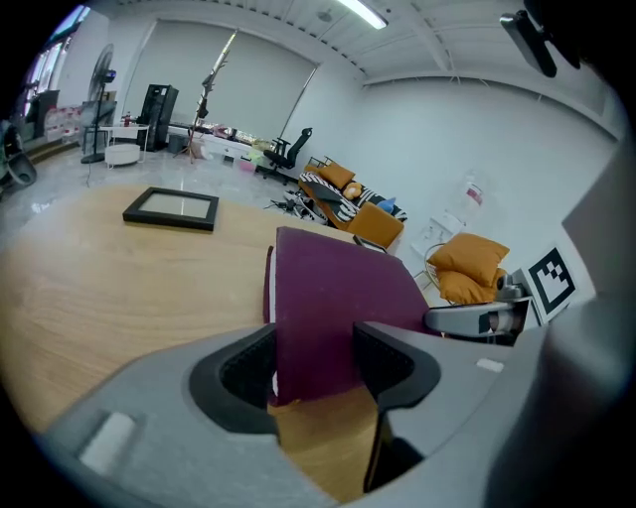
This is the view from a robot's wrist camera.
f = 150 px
Depth reading at point x=339, y=171? [m]
Answer: About 2.49 meters from the camera.
Please tell me whether point x=308, y=216 or point x=211, y=276 is farther from the camera.
Answer: The farther one is point x=308, y=216.
How far is point x=420, y=229 from where the picture was taken? [m]
Answer: Roughly 1.29 meters from the viewpoint.
Is the camera closer to point x=189, y=201 than to point x=274, y=149?
Answer: yes
